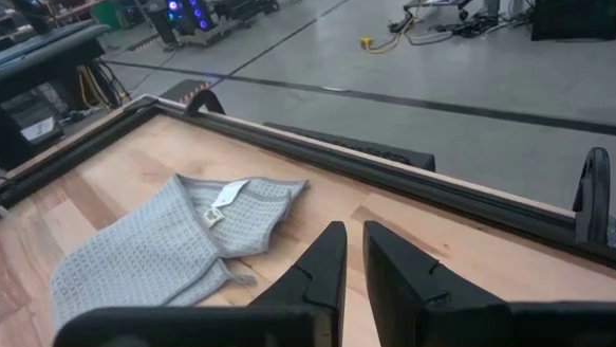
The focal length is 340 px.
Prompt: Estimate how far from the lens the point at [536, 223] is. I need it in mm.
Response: 268 mm.

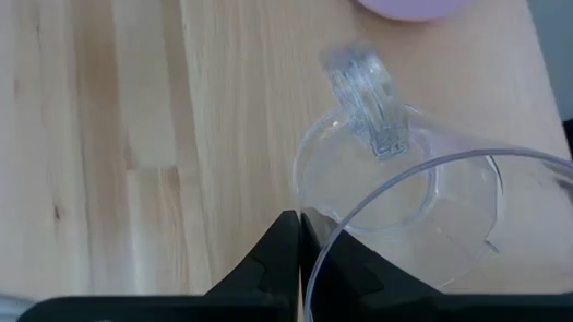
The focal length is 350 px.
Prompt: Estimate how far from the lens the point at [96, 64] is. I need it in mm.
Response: 303 mm.

